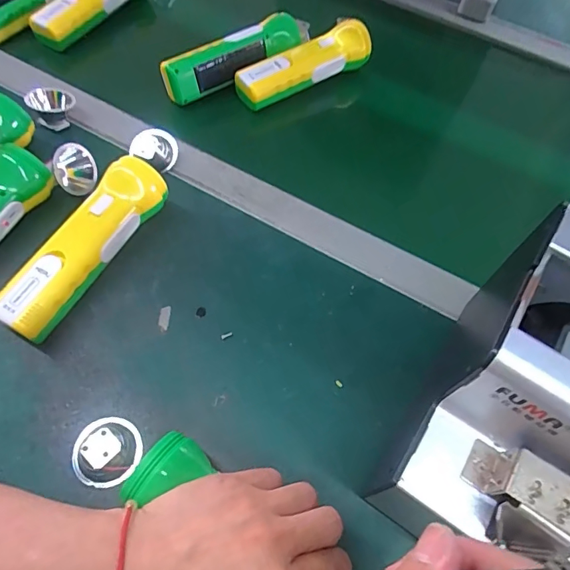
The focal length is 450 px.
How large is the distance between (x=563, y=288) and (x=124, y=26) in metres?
0.598

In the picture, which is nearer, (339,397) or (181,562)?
(181,562)

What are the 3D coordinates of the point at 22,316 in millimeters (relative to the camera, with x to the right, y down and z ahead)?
(-184, 22, 316)

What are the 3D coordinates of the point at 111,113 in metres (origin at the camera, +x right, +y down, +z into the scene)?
(-0.180, -0.178, 0.467)

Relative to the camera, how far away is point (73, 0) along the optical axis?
20.40 inches

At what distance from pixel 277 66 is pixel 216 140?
4.61 inches

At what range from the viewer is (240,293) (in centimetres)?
37.6

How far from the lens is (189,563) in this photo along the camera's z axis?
8.55 inches

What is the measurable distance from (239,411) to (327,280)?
134mm

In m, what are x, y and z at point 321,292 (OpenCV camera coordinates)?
(0.031, 0.006, 0.382)

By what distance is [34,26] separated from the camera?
50.5cm

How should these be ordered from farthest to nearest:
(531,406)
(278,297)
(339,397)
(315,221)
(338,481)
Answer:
1. (315,221)
2. (278,297)
3. (339,397)
4. (338,481)
5. (531,406)

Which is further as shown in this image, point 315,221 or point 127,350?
point 315,221

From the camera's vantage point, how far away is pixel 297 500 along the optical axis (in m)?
0.254

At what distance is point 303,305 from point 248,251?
7.1 cm

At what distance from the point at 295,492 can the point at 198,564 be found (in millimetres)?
65

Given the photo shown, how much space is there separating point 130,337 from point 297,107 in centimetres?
34.7

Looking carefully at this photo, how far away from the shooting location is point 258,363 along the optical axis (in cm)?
34.8

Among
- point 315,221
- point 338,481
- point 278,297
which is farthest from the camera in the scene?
point 315,221

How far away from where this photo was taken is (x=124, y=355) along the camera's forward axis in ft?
1.132

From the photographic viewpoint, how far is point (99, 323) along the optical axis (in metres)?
0.354

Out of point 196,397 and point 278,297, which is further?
point 278,297

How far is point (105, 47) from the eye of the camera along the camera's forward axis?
1.866 ft
